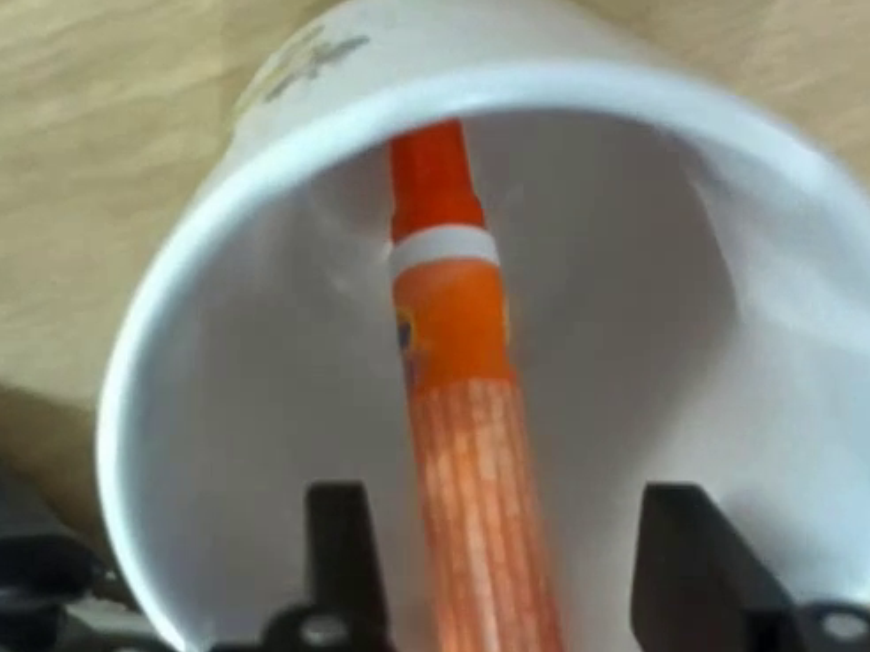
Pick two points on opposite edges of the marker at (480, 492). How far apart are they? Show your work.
Real size ≈ 1.5 cm
Edges: (421, 502), (532, 484)
Size in pixels = √((532 - 421)² + (502 - 484)²) = 112 px
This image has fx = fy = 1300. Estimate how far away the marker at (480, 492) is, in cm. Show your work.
Distance = focal length × real size / size in pixels = 1300 × 1.5 / 112 = 17.4 cm
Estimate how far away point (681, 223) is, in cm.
20.1
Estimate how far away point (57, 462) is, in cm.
24.6
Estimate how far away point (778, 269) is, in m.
0.163
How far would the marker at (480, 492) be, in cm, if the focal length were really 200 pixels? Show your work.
Distance = focal length × real size / size in pixels = 200 × 1.5 / 112 = 2.7 cm
